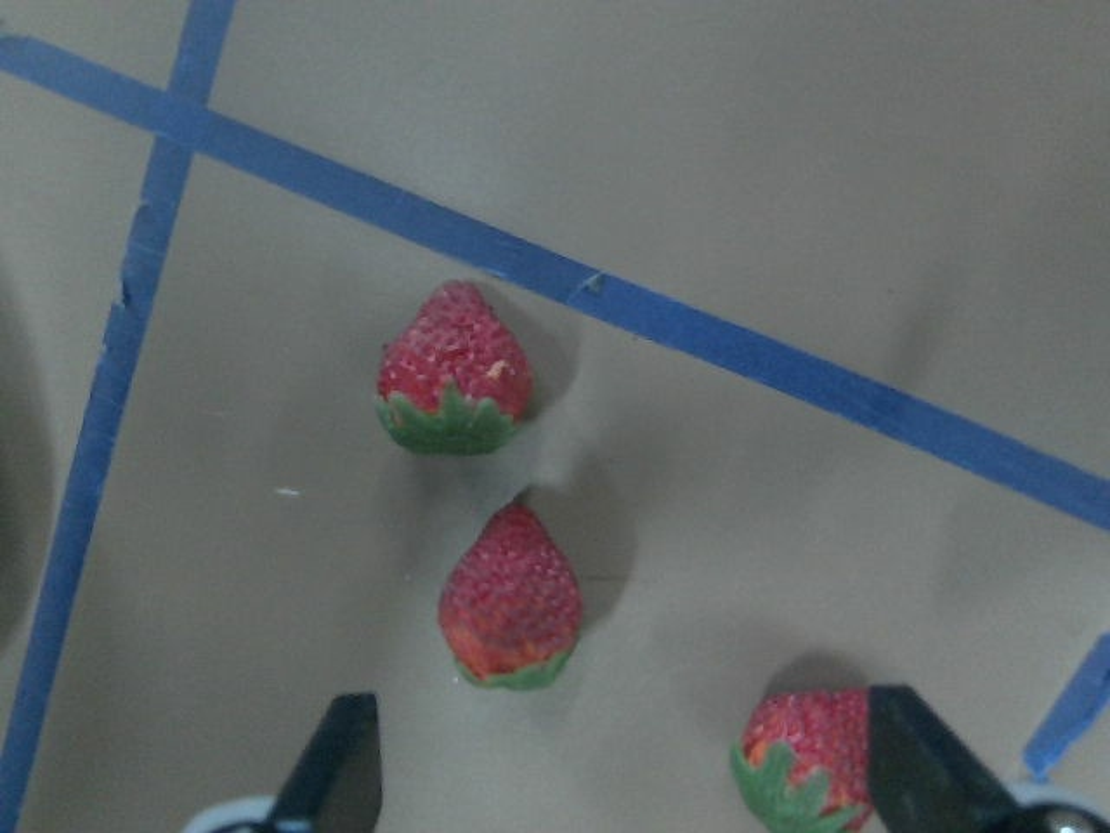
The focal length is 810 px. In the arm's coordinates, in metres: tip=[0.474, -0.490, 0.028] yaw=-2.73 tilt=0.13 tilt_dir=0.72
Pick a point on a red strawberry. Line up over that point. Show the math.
Red strawberry: at (510, 603)
Where the gripper would land: (626, 642)
Error right in the image ≈ -0.024 m
Error up in the image ≈ 0.018 m
Image right, in the arm's axes = (cos(yaw), sin(yaw)) = (cos(-2.73), sin(-2.73)) = (-0.916, -0.400)
Image up, in the arm's axes = (-sin(yaw), cos(yaw)) = (0.400, -0.916)
Move = error right * image right + error up * image up = -0.024 * (-0.916, -0.400) + 0.018 * (0.400, -0.916) = (0.029, -0.007) m
Target = tip + move = (0.474, -0.490) + (0.029, -0.007) = (0.503, -0.497) m
Distance to move = sqrt(0.029^2 + (-0.007)^2) = 0.030 m
Already lined up (within 0.02 m)? 0.030 >= 0.02, so no
